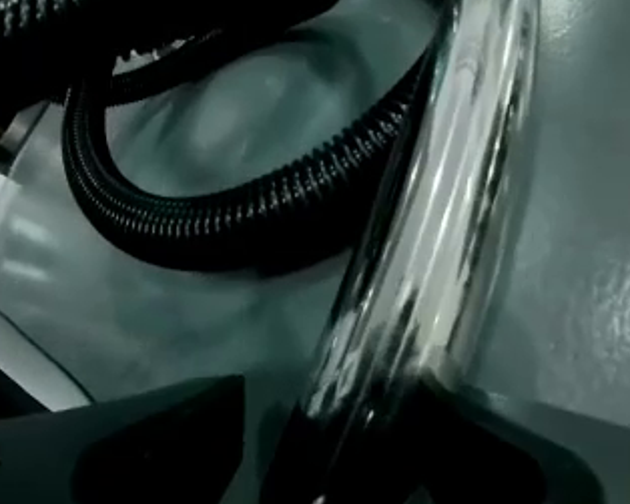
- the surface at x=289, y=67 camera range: 22.7 cm.
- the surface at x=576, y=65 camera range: 11.8 cm.
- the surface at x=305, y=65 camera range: 21.9 cm.
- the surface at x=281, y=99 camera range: 21.9 cm.
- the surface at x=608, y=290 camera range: 9.2 cm.
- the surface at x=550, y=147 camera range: 11.7 cm.
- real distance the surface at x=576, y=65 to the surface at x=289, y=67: 20.6 cm.
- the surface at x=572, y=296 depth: 9.9 cm.
